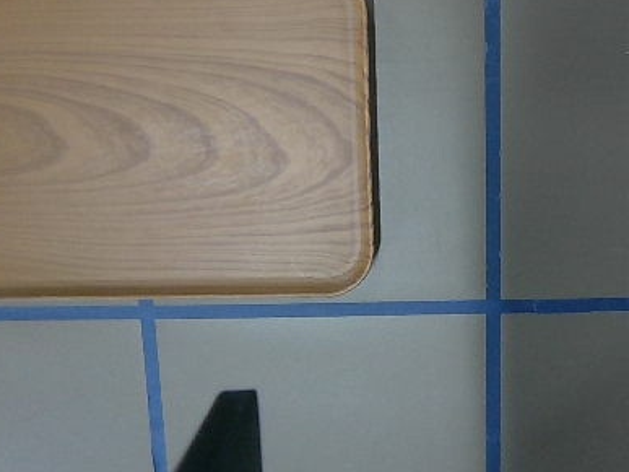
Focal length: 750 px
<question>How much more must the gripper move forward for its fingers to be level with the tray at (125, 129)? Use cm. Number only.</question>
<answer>34.8</answer>
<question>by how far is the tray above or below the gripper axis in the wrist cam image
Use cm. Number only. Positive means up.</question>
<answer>2.3</answer>
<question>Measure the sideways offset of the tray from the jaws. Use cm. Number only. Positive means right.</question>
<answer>-21.6</answer>
